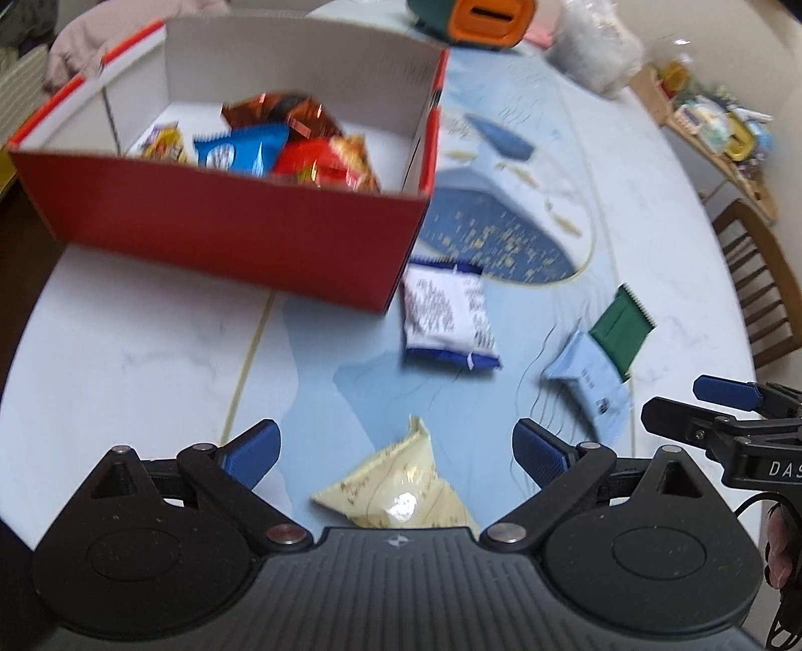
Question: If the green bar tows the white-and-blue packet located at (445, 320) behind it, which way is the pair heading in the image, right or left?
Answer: right

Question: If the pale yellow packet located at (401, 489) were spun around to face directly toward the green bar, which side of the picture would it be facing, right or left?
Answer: right

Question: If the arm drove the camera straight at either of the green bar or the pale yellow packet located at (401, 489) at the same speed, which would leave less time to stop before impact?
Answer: the pale yellow packet

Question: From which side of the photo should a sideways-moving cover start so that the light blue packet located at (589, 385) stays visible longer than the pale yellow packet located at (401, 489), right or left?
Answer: left

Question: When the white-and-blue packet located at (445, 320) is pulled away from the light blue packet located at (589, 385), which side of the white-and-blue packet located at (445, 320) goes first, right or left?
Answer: left

